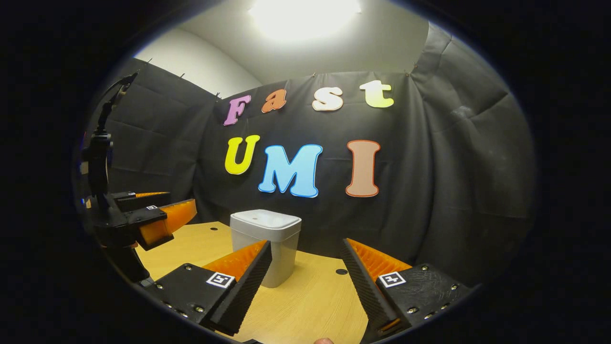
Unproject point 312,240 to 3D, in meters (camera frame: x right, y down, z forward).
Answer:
(0.026, 0.375, 0.729)

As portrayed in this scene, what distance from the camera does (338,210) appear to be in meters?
0.697

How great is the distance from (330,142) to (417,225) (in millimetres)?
632

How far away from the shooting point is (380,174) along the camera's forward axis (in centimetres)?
64.6

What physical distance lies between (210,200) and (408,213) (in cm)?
133.6

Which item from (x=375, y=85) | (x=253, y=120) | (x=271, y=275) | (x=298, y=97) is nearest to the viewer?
(x=271, y=275)

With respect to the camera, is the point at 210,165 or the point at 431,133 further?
the point at 210,165

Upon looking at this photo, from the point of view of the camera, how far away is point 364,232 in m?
0.650

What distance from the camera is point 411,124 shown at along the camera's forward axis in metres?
0.597

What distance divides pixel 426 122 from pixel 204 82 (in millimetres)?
2180

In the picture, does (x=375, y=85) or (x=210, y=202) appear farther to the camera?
(x=210, y=202)

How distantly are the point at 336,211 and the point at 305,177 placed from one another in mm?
242

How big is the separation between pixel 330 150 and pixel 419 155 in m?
0.448

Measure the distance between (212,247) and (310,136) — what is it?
857 mm

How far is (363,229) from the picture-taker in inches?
25.78

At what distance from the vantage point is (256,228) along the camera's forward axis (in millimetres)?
386

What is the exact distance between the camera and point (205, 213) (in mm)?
1051

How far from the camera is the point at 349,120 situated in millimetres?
728

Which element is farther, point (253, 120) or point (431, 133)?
point (253, 120)

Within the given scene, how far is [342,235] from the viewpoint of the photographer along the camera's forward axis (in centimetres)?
68.4

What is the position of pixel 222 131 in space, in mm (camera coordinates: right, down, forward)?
(-724, -433, 1093)

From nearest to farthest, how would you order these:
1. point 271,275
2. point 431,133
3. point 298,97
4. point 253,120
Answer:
point 271,275, point 431,133, point 298,97, point 253,120

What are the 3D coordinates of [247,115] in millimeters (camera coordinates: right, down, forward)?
(-467, -532, 1023)
